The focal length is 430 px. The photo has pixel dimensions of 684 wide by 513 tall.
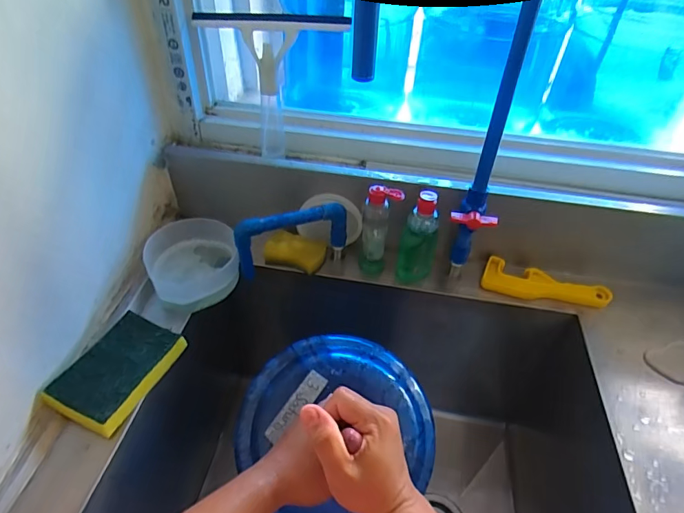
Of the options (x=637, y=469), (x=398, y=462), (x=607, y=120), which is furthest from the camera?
(x=607, y=120)

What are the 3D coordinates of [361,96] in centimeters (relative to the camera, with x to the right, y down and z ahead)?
(4.3, -34.5, 92.5)

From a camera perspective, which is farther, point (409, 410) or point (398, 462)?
point (409, 410)

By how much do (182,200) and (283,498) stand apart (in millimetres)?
578

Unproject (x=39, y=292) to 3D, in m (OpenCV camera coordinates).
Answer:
(-0.353, 0.042, 0.501)

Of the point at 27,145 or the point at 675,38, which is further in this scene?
the point at 675,38

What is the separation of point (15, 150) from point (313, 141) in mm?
452

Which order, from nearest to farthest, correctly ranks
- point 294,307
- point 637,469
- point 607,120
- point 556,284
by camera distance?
point 637,469, point 556,284, point 607,120, point 294,307

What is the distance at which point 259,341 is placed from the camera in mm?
1098

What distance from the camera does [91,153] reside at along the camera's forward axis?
1.868 ft

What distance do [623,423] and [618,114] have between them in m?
0.579

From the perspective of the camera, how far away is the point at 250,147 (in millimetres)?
796

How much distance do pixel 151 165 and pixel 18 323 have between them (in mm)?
347

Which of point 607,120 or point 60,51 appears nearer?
point 60,51

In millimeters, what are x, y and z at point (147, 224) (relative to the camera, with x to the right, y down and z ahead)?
(-335, -56, 739)

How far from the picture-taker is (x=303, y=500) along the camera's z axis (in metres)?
0.399

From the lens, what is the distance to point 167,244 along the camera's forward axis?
71.1cm

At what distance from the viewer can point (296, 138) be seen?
77.2 cm

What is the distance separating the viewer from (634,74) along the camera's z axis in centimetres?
77.5

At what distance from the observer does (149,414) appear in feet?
1.902

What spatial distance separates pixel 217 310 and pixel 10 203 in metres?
0.613

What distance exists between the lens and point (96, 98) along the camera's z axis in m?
0.570

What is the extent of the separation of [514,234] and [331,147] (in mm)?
370
